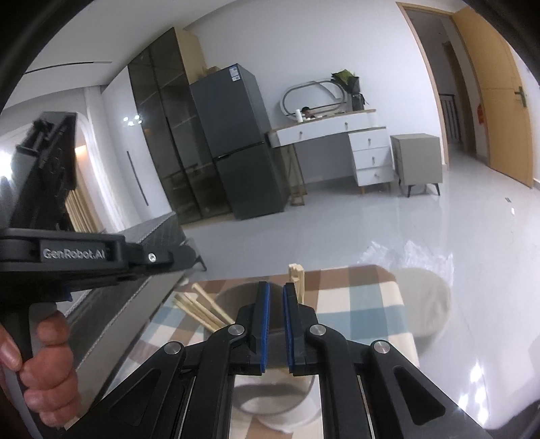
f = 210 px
[request] Is the surface at 168,174 less than 5 meters out from the lens?
[reply] Yes
[request] Does the surface at 213,177 appear closer to the camera than the surface at 387,208 in this picture?
[reply] No
[request] Estimate depth: the surface at 254,371. Tell me briefly.
[reply] Approximately 0.06 meters.
[request] Camera distance of the surface at 388,100? Tell me briefly.
[reply] 1.51 meters.
[request] Distance of the surface at 277,66 from the lens? Tell me briefly.
[reply] Estimated at 1.60 meters.
[request] Please tell me the depth of the surface at 208,195 as seen from the camera. Answer in a sentence.
[reply] It's roughly 2.05 meters from the lens.
[request] From the surface at 254,371, how far is the surface at 168,174? Answer in a sentence.
[reply] They're about 2.38 meters apart.
